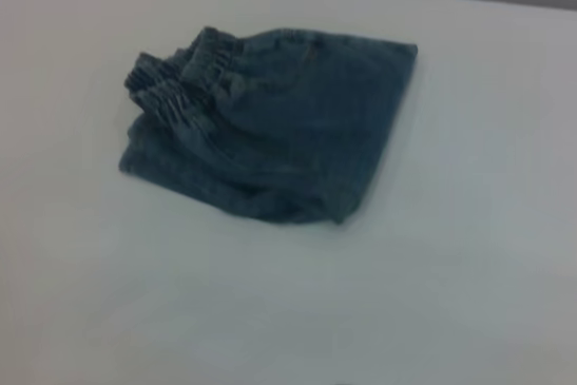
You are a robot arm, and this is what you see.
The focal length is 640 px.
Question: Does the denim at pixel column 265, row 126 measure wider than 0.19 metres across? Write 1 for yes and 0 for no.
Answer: 1

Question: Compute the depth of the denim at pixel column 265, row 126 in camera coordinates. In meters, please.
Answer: 0.628 metres.

